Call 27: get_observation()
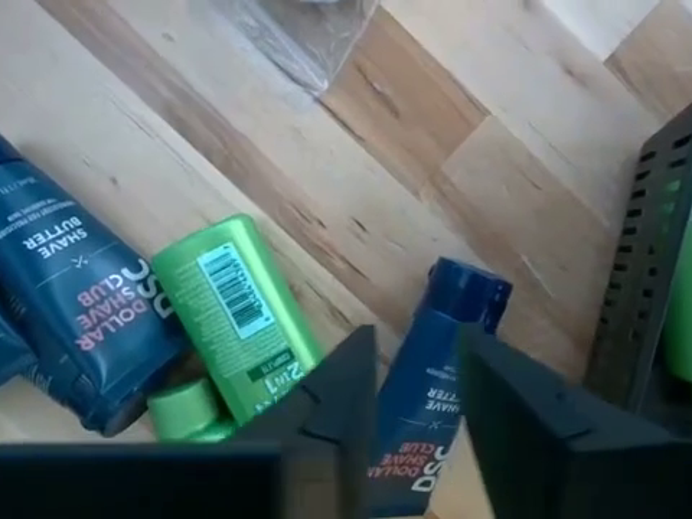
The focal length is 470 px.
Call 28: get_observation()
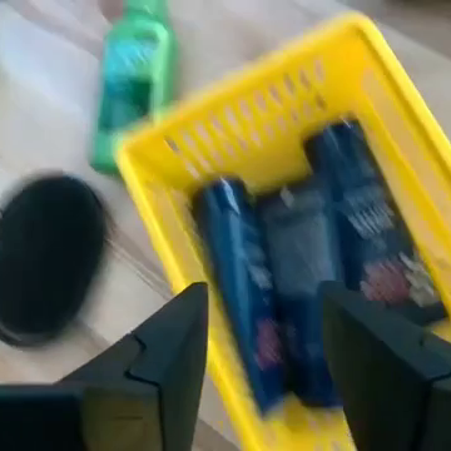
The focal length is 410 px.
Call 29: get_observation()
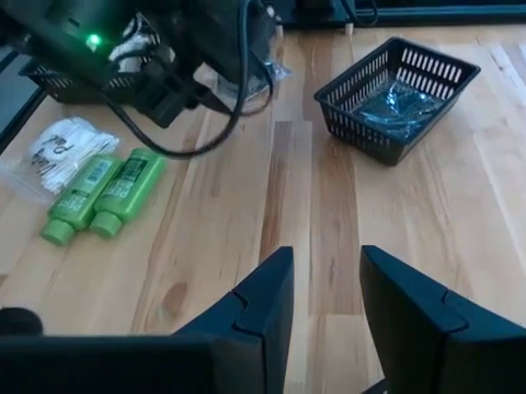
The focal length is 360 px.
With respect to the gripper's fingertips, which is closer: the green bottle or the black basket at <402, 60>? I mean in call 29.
The green bottle
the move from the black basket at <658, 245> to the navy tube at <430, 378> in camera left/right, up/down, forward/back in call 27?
2.7in to the left, then 1.8in down, then 0.6in forward
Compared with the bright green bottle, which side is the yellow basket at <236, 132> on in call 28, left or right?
Right
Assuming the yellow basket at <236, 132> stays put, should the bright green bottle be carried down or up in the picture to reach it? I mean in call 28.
Down
